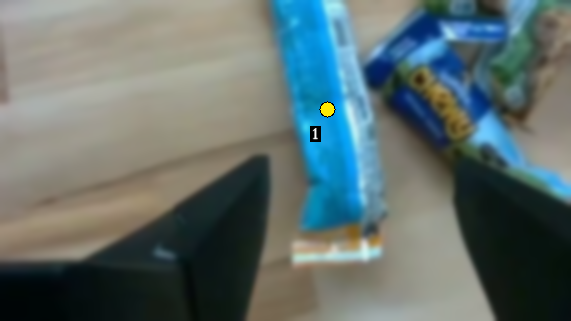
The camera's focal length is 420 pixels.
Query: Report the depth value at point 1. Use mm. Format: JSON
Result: {"result_mm": 166}
